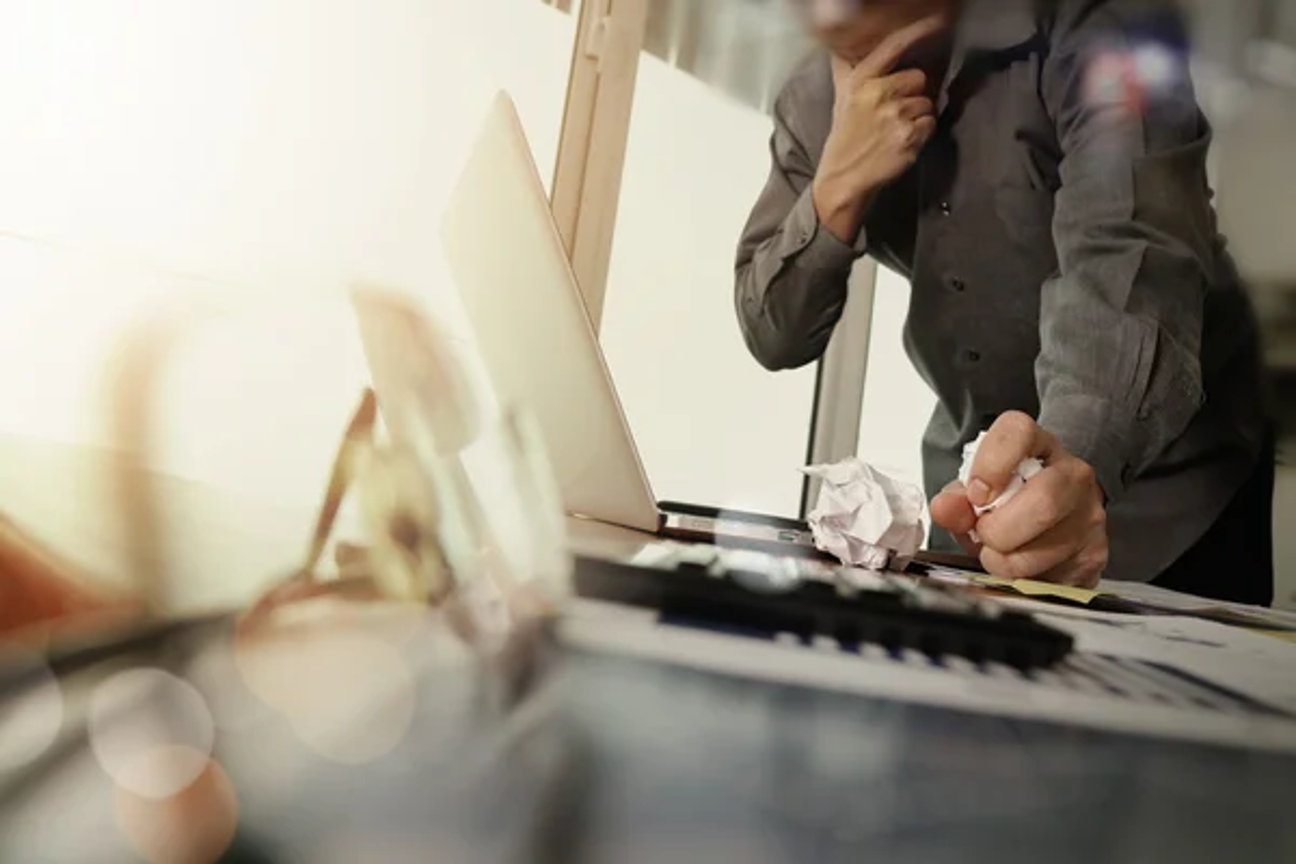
Prompt: Give me the depth of the yellow sticky note seen at (x=1042, y=588). Use a full sentence.
Response: The depth of the yellow sticky note seen at (x=1042, y=588) is 54.7 cm.

Prompt: Give me the depth of the open laptop seen at (x=562, y=348). Use a full sentence.
Response: The depth of the open laptop seen at (x=562, y=348) is 56.4 cm.

Prompt: Give me the depth of the surface at (x=590, y=482). Use a full sentence.
Response: The depth of the surface at (x=590, y=482) is 63.4 cm.

Prompt: Give me the depth of the shirt cuff seen at (x=1094, y=437). Use a full sentence.
Response: The depth of the shirt cuff seen at (x=1094, y=437) is 64.9 cm.

Prompt: Give me the depth of the crumpled paper ball seen at (x=867, y=515). Use a full sentence.
Response: The depth of the crumpled paper ball seen at (x=867, y=515) is 57.5 cm.

Prompt: Give me the depth of the surface at (x=394, y=422). Use a full sentence.
Response: The depth of the surface at (x=394, y=422) is 53.6 cm.

